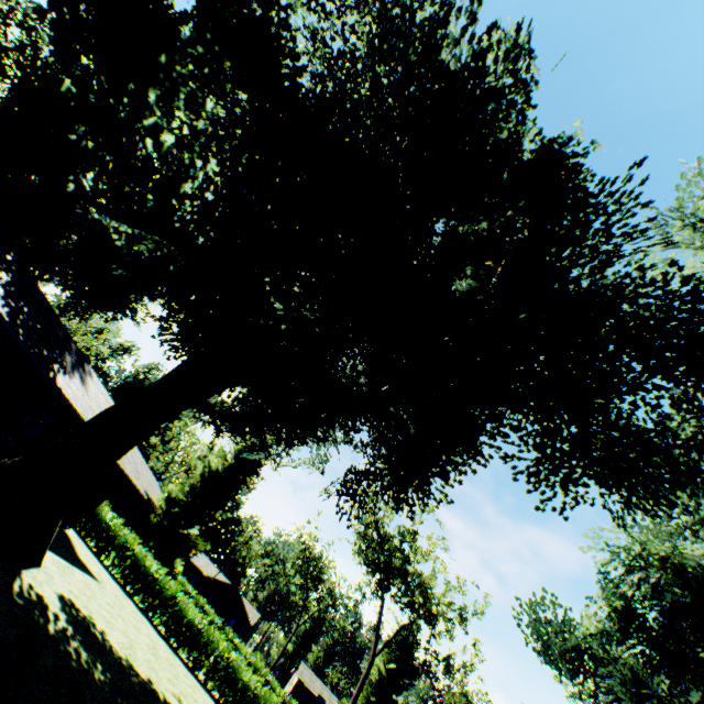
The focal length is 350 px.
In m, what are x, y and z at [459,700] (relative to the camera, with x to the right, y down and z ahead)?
(16.37, 53.13, 53.72)

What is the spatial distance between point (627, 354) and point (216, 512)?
40.6 m

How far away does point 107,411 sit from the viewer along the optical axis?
11664mm

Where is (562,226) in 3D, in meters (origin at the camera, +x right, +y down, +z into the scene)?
(8.71, -5.21, 14.56)

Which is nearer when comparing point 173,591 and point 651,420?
point 651,420

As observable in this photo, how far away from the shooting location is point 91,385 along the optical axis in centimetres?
1952

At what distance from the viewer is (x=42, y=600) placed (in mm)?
9336

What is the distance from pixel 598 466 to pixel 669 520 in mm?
12442

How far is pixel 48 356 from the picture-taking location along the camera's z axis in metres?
14.4

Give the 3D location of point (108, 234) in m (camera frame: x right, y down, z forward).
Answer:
(-20.96, -10.08, 30.28)

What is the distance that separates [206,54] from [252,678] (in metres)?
28.6

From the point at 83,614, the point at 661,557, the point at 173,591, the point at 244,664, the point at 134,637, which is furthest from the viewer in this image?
the point at 173,591

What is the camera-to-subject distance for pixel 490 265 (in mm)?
16438

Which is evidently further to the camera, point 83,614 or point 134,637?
point 134,637

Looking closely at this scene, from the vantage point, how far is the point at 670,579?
64.8 feet

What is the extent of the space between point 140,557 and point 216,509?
20460mm

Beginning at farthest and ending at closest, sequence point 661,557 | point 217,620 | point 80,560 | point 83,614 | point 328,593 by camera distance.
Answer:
point 328,593
point 217,620
point 661,557
point 80,560
point 83,614

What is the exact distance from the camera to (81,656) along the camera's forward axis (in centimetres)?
877

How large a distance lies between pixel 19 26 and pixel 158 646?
38.0 m

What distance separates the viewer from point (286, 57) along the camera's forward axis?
1189 centimetres

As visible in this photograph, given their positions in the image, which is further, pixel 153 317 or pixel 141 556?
pixel 141 556

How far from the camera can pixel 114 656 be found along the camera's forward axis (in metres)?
10.7

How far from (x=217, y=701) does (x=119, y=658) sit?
37.8 feet
